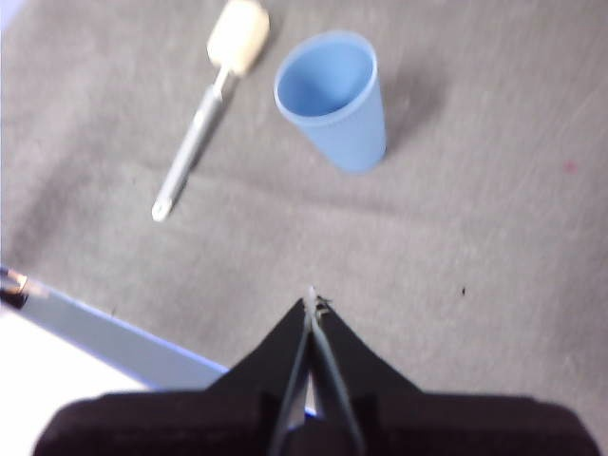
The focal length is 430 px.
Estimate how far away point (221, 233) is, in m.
0.445
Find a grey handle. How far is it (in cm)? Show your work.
Pixel: (201, 123)
Edges: (156, 221), (217, 91)
Size in the image = √((217 - 156)² + (221 - 91)²) = 144 px
Actual size ≈ 16.6 cm
Distance from the camera = focal length × actual size / size in the image = 430 × 16.6 / 144 = 49.6 cm
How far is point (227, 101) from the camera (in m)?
0.513
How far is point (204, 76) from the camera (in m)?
0.543
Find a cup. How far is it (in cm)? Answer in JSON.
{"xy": [328, 95], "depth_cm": 39.9}
